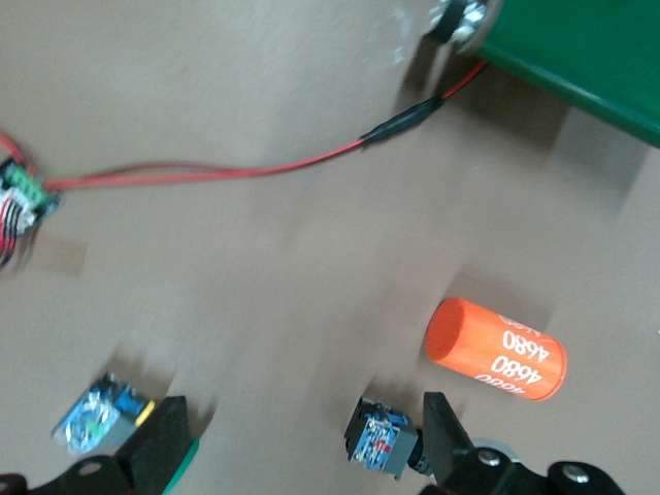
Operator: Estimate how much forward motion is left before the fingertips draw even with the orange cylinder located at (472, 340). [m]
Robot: Approximately 0.082 metres.
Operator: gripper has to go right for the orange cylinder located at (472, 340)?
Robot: yep
